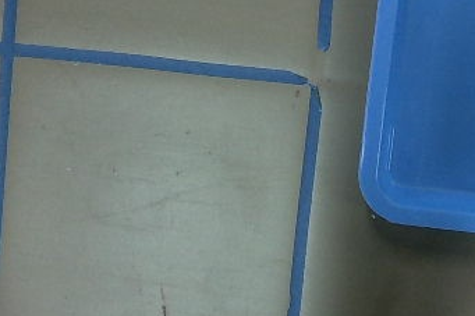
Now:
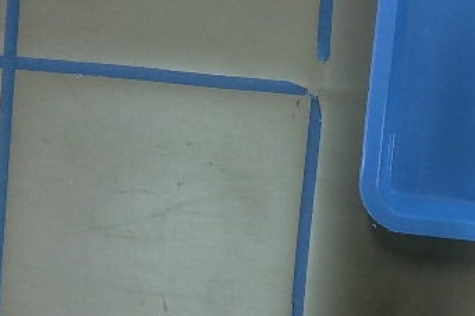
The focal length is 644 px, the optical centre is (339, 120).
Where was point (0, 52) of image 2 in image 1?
out of view
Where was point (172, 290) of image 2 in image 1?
[169, 279]
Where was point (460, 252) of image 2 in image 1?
[459, 244]
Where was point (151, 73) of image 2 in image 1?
[150, 61]
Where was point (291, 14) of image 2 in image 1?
[292, 3]
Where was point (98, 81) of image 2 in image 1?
[96, 68]
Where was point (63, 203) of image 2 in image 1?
[61, 191]
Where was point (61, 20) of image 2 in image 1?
[60, 6]
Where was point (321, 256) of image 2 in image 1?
[319, 247]
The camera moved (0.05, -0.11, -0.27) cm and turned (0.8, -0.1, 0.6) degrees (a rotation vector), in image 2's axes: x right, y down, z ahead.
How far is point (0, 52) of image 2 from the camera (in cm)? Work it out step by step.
In image 1: out of view, so can't triangulate
Depth ≈ 50.2 cm
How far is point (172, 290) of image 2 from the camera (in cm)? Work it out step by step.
In image 1: (169, 279)
Lens distortion: small
With the camera's turn undone = (169, 279) rotated by (-0.8, 0.1, -0.6) degrees = (171, 290)
Disparity in x = 171 - 172 = -1 px, too small to triangulate
Depth ≈ 51.3 cm
